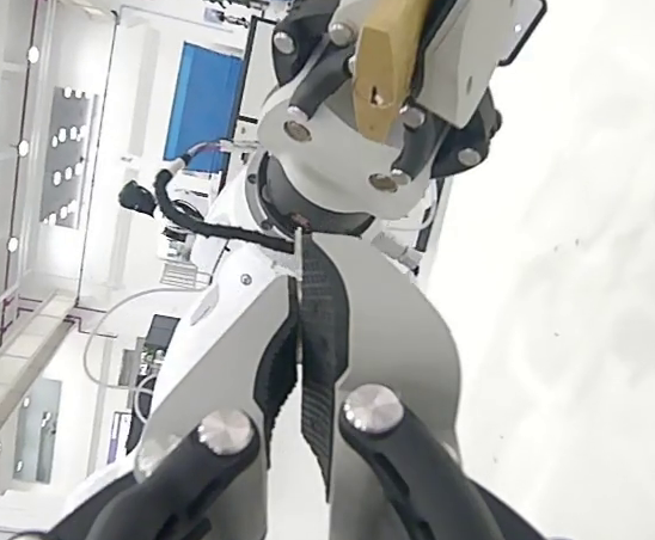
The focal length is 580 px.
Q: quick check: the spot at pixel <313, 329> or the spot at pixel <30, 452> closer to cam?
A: spot at pixel <313, 329>
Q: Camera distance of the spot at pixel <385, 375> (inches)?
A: 4.2
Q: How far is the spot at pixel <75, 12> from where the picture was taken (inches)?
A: 257.6
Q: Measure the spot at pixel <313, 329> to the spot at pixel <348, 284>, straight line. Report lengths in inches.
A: 0.5
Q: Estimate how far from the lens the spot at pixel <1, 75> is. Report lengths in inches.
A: 243.1
